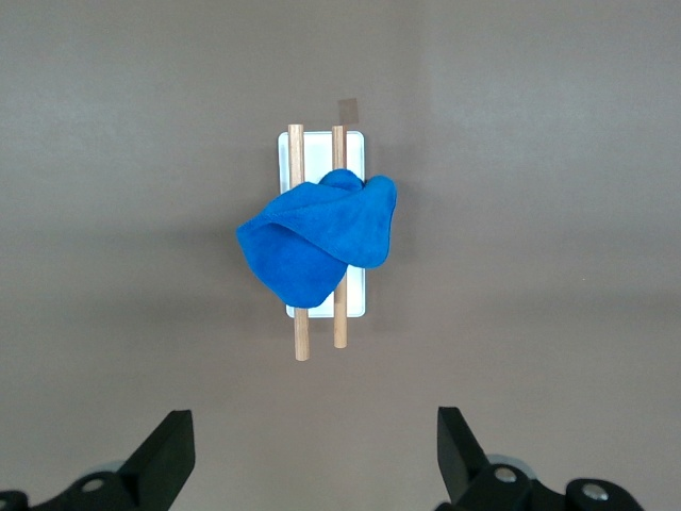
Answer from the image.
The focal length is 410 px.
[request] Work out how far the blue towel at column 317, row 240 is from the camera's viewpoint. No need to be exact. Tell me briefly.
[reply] The camera is 363 mm from the blue towel at column 317, row 240.
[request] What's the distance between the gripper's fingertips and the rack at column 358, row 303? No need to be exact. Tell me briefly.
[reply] 387 mm.
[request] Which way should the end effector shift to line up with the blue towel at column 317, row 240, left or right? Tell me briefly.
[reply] left
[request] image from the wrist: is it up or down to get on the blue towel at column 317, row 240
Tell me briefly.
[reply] Looks like up.
